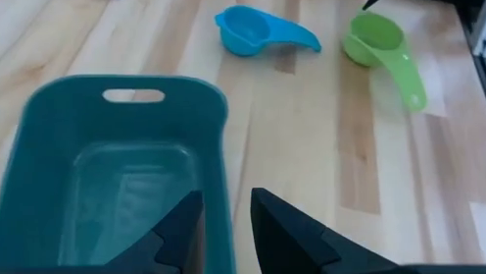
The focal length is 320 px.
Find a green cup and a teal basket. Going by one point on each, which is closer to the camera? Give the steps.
Green cup: at (374, 41), depth ≈ 38.1 cm
Teal basket: at (111, 158), depth ≈ 29.3 cm
Compare the depths: 29.3 < 38.1
Closer: teal basket
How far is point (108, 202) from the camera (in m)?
0.271
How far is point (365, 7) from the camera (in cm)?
39.5
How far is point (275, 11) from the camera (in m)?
0.443
